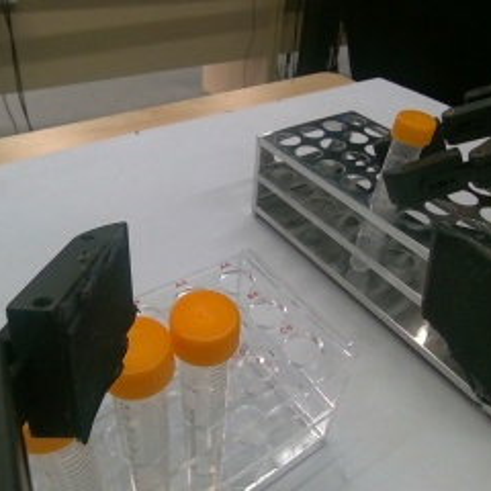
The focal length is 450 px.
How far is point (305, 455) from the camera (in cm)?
22.1
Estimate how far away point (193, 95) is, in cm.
228.7
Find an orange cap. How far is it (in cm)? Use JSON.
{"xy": [205, 314], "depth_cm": 13.0}
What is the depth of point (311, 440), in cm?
22.5
